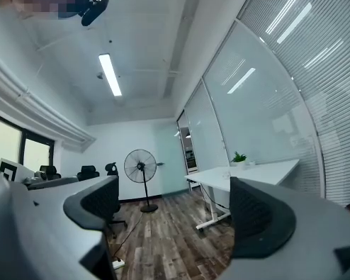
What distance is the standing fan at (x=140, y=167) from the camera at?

About 8.0 feet.

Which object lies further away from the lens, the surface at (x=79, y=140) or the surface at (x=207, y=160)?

The surface at (x=79, y=140) is farther.

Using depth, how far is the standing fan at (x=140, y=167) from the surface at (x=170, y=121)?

Straight line: 5.7 feet.

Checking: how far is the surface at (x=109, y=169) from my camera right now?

Maybe 5.5 feet.

